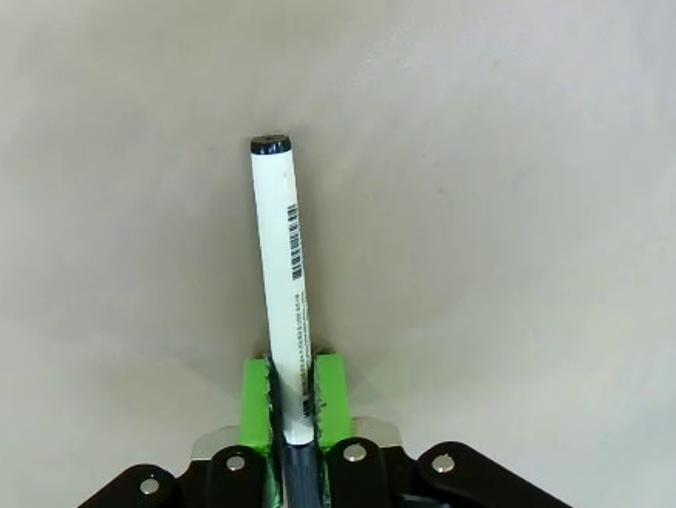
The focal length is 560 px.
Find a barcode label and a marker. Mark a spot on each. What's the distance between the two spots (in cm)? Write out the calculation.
Barcode label: at (294, 209), depth ≈ 13.5 cm
Marker: at (273, 171), depth ≈ 13.0 cm
Gap across the image ≈ 1.0 cm
Depth gap = 13.5 - 13.0 = 0.5 cm
Straight-line distance = √(gap across the image² + depth gap²) = √(1.0² + 0.5²) = 1.1 cm
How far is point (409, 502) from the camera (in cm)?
9.5
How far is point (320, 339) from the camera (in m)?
0.154
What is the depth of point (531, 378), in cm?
15.6
